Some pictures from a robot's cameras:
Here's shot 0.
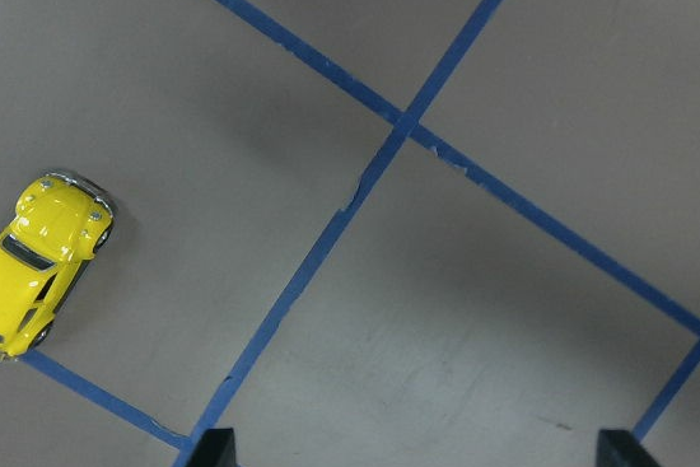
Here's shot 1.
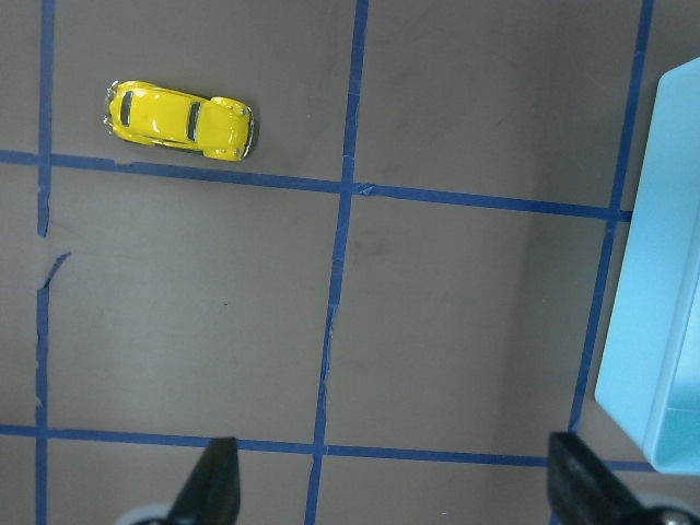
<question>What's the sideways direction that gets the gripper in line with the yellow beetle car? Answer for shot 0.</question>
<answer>left</answer>
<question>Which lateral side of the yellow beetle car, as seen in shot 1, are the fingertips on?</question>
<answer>right</answer>
